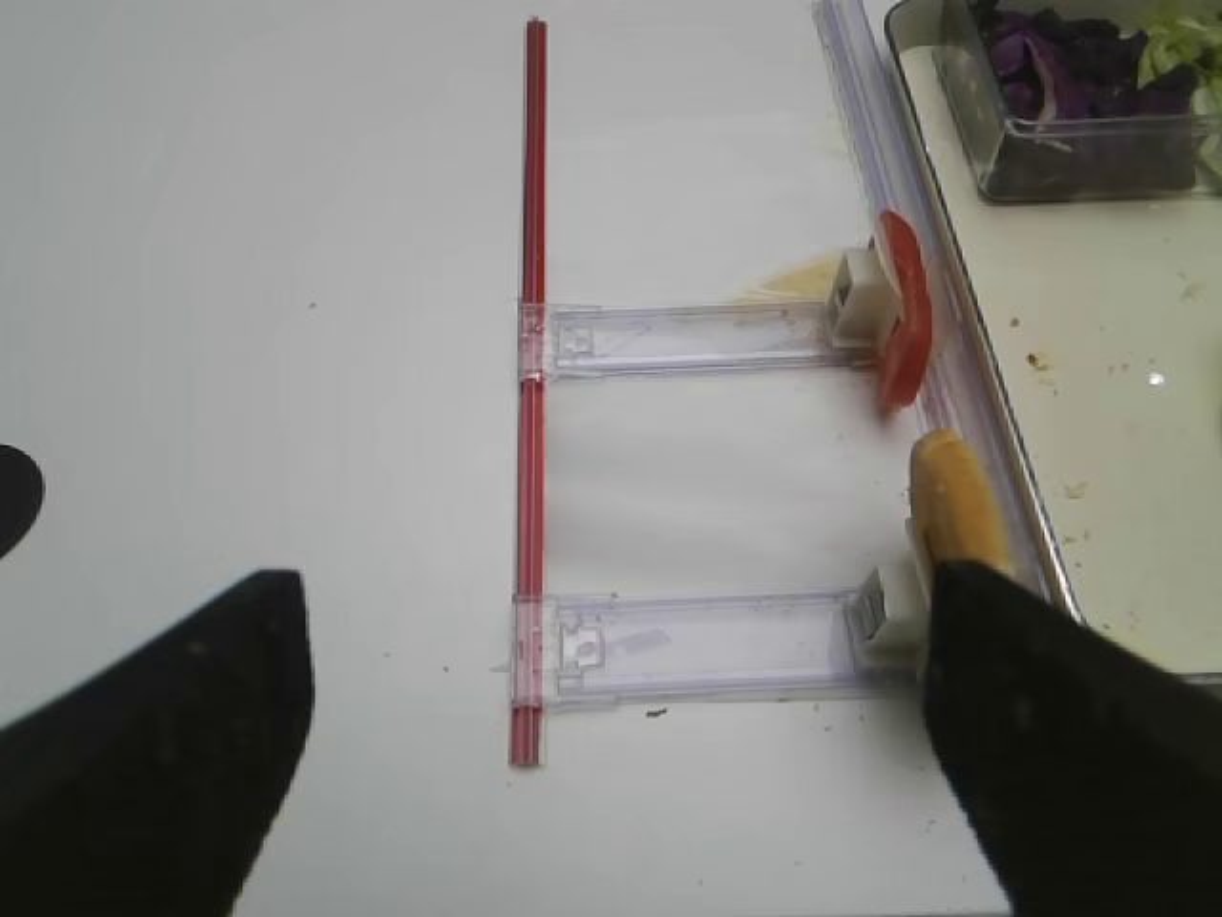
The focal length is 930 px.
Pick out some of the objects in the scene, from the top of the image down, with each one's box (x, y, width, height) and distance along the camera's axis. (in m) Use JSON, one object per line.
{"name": "clear plastic container", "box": [936, 0, 286, 203], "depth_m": 0.423}
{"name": "clear plastic strip", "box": [813, 0, 268, 619], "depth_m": 0.387}
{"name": "purple cabbage", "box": [974, 0, 223, 122], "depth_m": 0.456}
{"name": "white tray", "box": [897, 44, 325, 632], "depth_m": 0.405}
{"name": "white plastic block", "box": [827, 248, 74, 102], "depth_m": 0.374}
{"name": "clear plastic strip", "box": [521, 302, 353, 78], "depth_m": 0.407}
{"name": "black round object", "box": [0, 445, 44, 113], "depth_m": 0.375}
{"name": "clear plastic strip", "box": [514, 590, 401, 121], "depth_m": 0.332}

